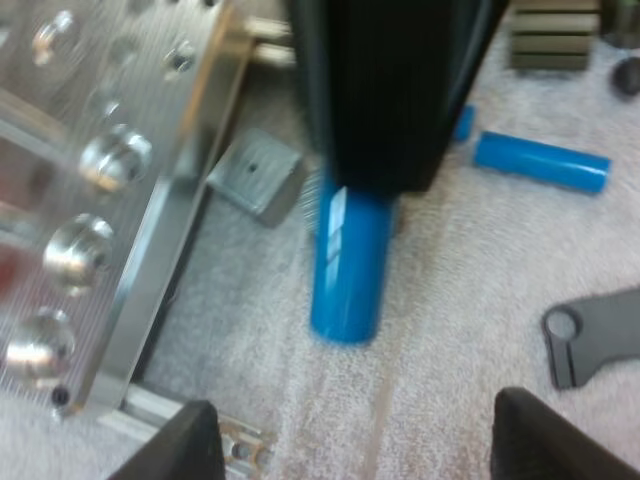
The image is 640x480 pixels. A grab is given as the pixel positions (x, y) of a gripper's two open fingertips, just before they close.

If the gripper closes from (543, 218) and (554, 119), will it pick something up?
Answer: Yes

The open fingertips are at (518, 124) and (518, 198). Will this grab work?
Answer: Yes

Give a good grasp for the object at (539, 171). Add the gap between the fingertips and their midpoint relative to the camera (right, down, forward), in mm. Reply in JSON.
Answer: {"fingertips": [[527, 201], [551, 130]], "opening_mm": 40, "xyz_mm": [107, -44, 316]}

